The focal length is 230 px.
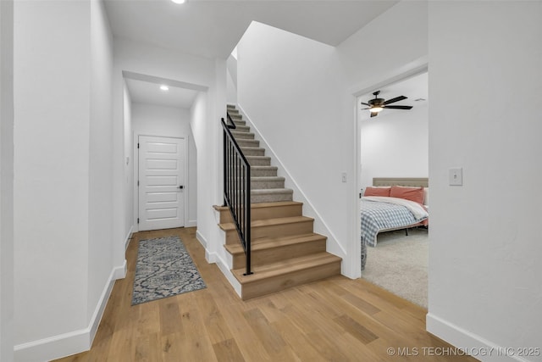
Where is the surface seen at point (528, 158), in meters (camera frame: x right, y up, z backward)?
(1.33, 0.11, -1.20)

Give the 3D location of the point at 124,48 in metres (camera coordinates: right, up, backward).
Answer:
(-1.56, 1.40, -2.46)

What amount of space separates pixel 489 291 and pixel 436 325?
45cm

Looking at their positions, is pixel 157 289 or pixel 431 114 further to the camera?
pixel 157 289

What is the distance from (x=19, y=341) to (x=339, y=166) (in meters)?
2.75

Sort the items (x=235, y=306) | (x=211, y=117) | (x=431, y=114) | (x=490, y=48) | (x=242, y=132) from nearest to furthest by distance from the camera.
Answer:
(x=490, y=48), (x=431, y=114), (x=235, y=306), (x=211, y=117), (x=242, y=132)

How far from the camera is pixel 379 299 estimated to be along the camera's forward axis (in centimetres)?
206

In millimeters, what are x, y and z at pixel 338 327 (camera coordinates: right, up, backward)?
(489, -1064, -1681)

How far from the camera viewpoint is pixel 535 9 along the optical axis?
1.17m

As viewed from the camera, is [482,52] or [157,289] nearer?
[482,52]

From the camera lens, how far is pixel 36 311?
1378 mm

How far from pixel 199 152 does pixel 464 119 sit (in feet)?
11.3

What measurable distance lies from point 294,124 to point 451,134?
2074 mm

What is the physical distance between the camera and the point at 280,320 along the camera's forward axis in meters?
1.76

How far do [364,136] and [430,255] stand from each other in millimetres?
5423

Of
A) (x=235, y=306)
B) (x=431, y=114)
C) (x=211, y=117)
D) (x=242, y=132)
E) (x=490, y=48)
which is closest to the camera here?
(x=490, y=48)

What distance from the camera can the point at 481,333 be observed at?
4.56ft

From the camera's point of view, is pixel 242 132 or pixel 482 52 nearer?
pixel 482 52

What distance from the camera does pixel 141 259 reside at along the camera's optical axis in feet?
9.94

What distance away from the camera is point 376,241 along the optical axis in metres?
3.79

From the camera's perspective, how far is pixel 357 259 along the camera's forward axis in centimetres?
247

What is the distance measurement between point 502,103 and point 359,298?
1750mm

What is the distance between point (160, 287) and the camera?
2.28 meters
